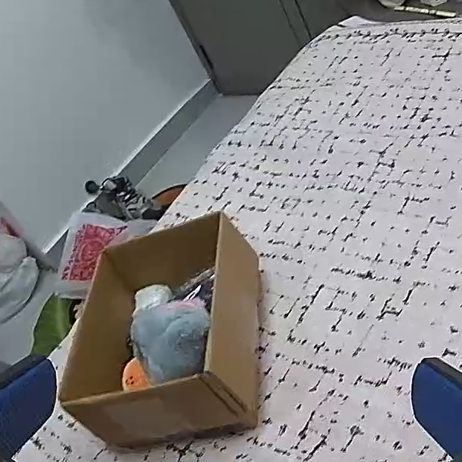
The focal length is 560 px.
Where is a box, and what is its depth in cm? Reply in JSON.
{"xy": [168, 409], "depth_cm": 43.7}
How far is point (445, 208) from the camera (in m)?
0.535
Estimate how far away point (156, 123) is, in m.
1.881
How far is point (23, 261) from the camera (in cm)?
157.8
